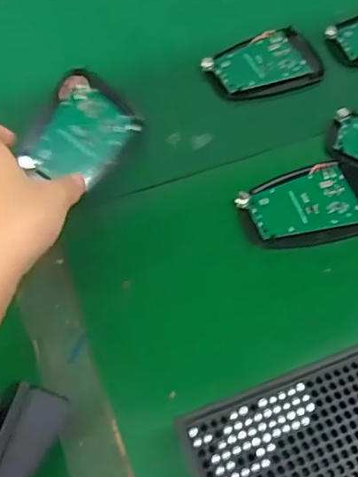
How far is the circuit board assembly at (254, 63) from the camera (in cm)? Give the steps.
Opposite edges: (212, 84), (314, 50)
Physical size ~ 9.2 cm
Size in pixels = sqrt((314 - 212)**2 + (84 - 50)**2) = 108 px
Focal length ~ 530 px
Depth = focal length * physical size / size in pixels = 530 * 9.2 / 108 = 45.1 cm
